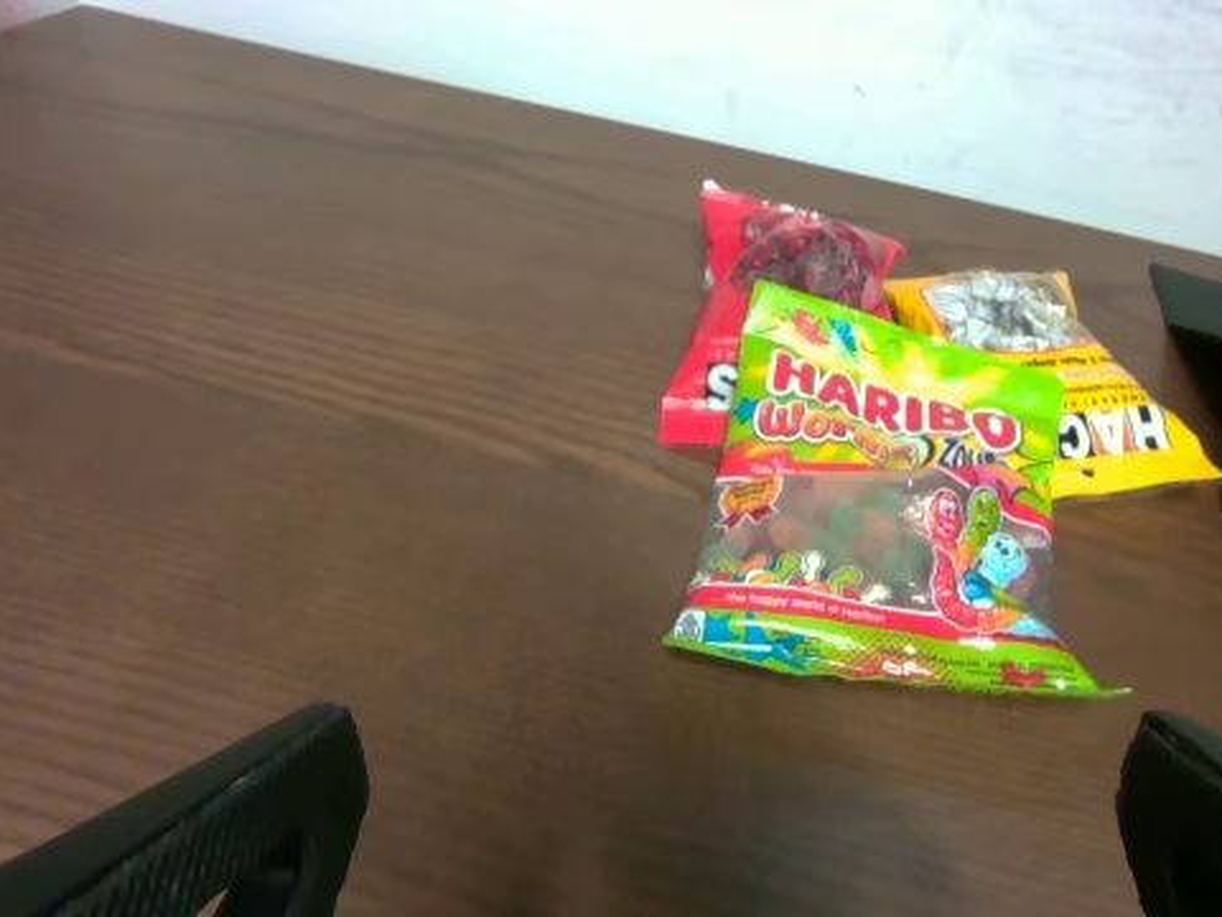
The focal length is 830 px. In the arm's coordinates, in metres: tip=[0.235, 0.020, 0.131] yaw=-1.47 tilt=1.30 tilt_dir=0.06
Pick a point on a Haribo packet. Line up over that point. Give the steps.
Haribo packet: pixel (897, 513)
Going straight down, the gripper lands: below the image
Gap right in the image ≈ 0.079 m
Gap up in the image ≈ 0.165 m
Image right, in the arm's axes = (cos(yaw), sin(yaw)) = (cos(-1.47), sin(-1.47)) = (0.101, -0.995)
Image up, in the arm's axes = (-sin(yaw), cos(yaw)) = (0.995, 0.101)
Move = gap right × image right + gap up × image up = 0.079 × (0.101, -0.995) + 0.165 × (0.995, 0.101) = (0.172, -0.062) m
Target = tip + move = (0.235, 0.020) + (0.172, -0.062) = (0.407, -0.042) m
Length of the move = √(0.172² + (-0.062)²) = 0.183 m
Lined up already (within 0.02 m)? 0.183 ≥ 0.02, so no
